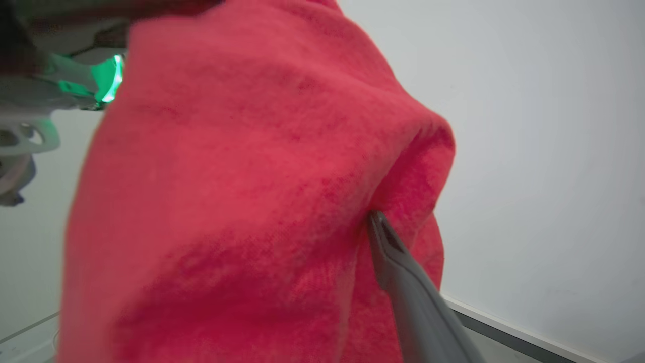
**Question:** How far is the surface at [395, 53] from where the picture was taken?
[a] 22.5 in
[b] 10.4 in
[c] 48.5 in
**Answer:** [a]

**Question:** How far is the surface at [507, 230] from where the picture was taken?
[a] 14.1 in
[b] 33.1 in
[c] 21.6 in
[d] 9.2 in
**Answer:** [c]

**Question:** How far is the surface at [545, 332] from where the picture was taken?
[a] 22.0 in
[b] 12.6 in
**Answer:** [a]

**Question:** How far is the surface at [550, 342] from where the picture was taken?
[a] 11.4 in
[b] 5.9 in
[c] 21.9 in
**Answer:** [c]

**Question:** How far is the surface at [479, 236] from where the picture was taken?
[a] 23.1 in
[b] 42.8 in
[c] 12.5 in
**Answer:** [a]

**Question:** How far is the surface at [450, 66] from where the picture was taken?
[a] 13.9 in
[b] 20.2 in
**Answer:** [b]

